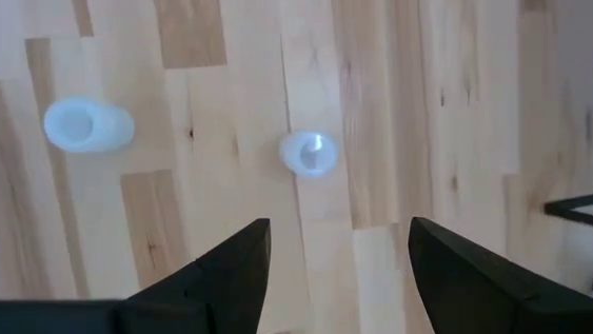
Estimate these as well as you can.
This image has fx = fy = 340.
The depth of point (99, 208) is 0.263 meters.
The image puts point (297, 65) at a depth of 0.279 meters.
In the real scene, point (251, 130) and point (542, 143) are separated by 0.283 meters, point to point.
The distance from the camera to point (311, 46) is 0.279 meters.
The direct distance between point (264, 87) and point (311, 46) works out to 0.051 meters.
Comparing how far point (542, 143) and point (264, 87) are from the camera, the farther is point (542, 143).
